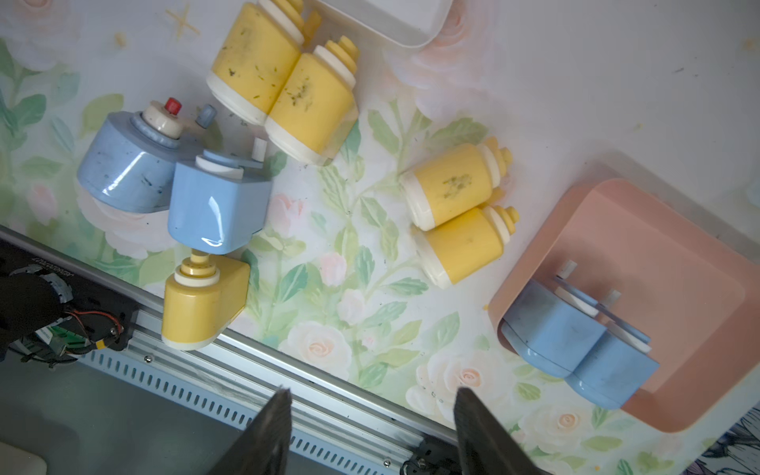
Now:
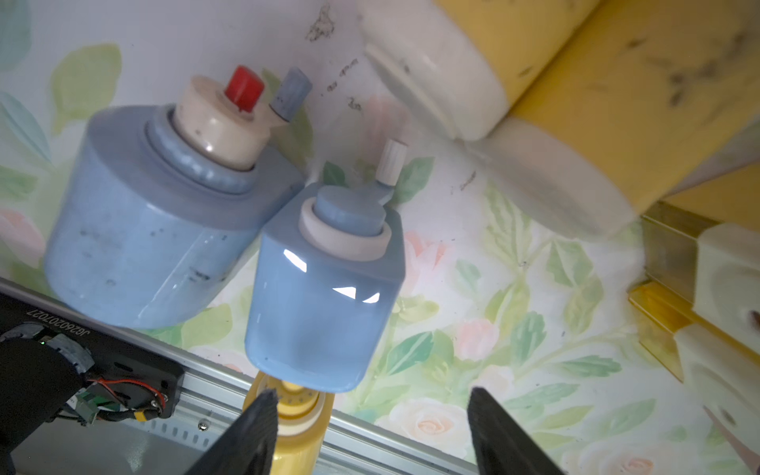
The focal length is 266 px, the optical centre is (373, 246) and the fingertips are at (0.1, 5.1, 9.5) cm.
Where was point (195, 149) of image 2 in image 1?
[150, 126]
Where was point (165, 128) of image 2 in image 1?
[135, 113]
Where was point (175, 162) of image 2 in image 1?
[140, 129]
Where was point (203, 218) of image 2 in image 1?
[149, 150]
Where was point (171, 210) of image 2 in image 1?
[134, 142]
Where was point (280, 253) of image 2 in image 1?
[181, 168]
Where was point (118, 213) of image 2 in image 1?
[114, 143]
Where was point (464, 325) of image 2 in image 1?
[324, 257]
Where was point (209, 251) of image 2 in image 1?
[151, 167]
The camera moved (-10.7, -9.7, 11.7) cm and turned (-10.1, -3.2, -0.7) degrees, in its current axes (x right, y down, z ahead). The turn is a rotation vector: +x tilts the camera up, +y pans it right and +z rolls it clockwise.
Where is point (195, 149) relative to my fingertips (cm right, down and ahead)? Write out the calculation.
Match in image 1: (150, 126)
Lens distortion: small, but non-square pixels can throw off triangulation
Depth by eye ~ 8.3 cm
Right of the camera = (x - centre x) * depth / focal length = (195 - 373) * 8.3 / 266 = -5.6 cm
Down from the camera = (y - centre y) * depth / focal length = (149 - 246) * 8.3 / 266 = -3.0 cm
Offset = (right, down, depth) - fingertips = (-5.6, -3.0, 8.3) - (0.1, 5.1, 9.5) = (-5.7, -8.1, -1.2) cm
Would closing now pinch that exact spot? no
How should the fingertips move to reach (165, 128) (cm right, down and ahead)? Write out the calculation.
Match in image 1: (135, 113)
Lens distortion: small, but non-square pixels can throw off triangulation
Depth by eye ~ 8.0 cm
Right of the camera ~ -6.3 cm
Down from the camera ~ -3.3 cm
Offset = (right, down, depth) - fingertips = (-6.3, -3.3, 8.0) - (0.1, 5.1, 9.5) = (-6.4, -8.4, -1.5) cm
Would closing now pinch that exact spot? no
